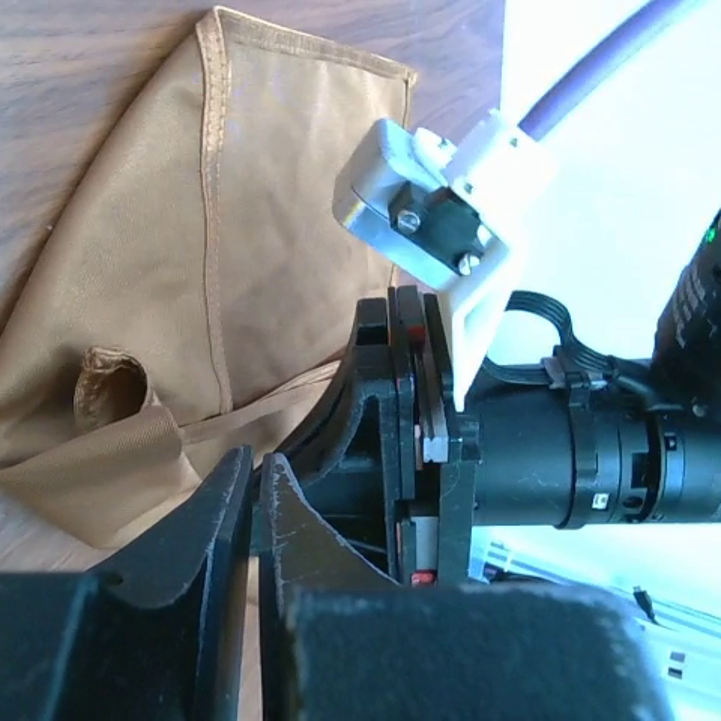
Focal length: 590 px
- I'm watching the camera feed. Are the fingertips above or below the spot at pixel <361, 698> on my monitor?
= above
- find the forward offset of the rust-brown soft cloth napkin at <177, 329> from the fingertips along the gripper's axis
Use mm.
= 79
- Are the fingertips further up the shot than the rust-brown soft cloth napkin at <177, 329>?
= no
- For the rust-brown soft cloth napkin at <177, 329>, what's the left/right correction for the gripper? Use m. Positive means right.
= -0.034
